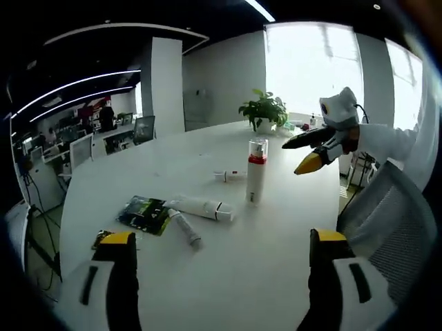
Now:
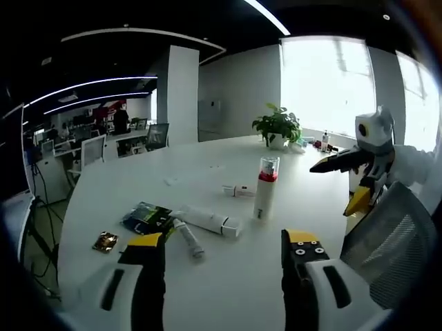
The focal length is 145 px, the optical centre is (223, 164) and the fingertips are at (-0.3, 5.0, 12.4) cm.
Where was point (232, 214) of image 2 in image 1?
[225, 199]
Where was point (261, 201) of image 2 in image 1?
[252, 184]
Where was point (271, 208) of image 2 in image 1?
[262, 191]
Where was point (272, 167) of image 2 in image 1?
[261, 149]
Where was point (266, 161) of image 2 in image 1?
[254, 143]
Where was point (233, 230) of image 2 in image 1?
[228, 215]
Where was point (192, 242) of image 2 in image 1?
[188, 230]
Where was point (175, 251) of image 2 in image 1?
[172, 240]
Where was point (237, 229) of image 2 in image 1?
[232, 214]
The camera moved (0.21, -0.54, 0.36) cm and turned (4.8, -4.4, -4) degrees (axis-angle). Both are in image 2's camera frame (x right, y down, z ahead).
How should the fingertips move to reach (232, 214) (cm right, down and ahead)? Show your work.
Same point in image 1: (225, 199)
Lens distortion: small
With the camera's turn undone = (225, 199) rotated by (-4.8, 4.4, 4) degrees = (233, 213)
Parallax in x = 233 - 232 = 1 px, too small to triangulate
Depth ≈ 37.0 cm
Right of the camera ≈ 2.2 cm
Down from the camera ≈ 13.1 cm
From the fingertips = (right, down, depth) - fingertips = (2.2, 13.1, 37.0) - (-0.3, 5.0, 12.4) = (2.5, 8.1, 24.6) cm
Between the fingers? no
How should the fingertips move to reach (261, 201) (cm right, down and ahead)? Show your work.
Same point in image 1: (252, 184)
Lens distortion: small
With the camera's turn undone = (252, 184) rotated by (-4.8, 4.4, 4) degrees = (262, 199)
Parallax in y = 199 - 201 = -2 px, too small to triangulate
Depth ≈ 31.5 cm
Right of the camera ≈ 8.5 cm
Down from the camera ≈ 8.4 cm
From the fingertips = (right, down, depth) - fingertips = (8.5, 8.4, 31.5) - (-0.3, 5.0, 12.4) = (8.8, 3.4, 19.1) cm
Between the fingers? no
